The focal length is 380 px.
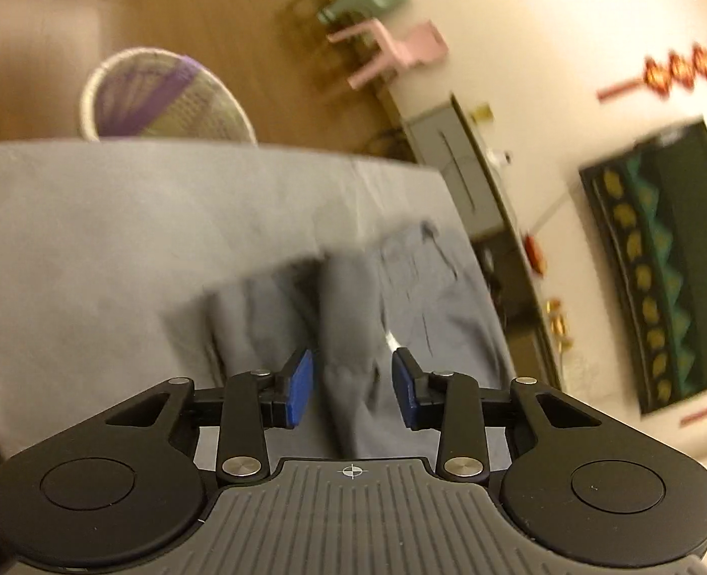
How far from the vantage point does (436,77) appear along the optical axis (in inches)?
74.74

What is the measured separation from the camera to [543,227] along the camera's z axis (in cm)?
179.9

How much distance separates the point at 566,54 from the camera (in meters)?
1.44

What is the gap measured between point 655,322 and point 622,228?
540mm

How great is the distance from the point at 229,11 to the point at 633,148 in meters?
1.86

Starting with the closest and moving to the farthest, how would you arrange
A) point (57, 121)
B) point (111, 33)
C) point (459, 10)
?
point (57, 121), point (111, 33), point (459, 10)

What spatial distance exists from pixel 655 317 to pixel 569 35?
5.069ft

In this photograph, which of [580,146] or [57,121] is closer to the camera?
[57,121]

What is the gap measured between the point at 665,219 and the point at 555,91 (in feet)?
2.84

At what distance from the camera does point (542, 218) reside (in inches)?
70.71

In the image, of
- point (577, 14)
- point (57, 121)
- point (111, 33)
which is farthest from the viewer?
point (577, 14)

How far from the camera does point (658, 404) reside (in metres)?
1.55

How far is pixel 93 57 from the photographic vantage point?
60.5 centimetres

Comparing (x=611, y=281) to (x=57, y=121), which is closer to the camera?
(x=57, y=121)

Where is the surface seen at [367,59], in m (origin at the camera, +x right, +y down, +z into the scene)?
(0.069, -1.196, 1.725)

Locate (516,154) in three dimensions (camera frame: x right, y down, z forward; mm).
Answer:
(874, -708, 1794)

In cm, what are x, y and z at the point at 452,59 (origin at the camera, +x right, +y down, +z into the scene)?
(56.4, -128.9, 180.9)

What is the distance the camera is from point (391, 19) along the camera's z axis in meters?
1.79

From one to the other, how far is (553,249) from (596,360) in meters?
0.68

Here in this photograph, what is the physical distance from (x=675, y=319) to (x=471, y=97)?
165.3 centimetres

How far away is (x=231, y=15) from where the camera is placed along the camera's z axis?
101.6 cm

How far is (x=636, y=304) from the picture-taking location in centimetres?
155.3

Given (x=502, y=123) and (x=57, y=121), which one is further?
(x=502, y=123)
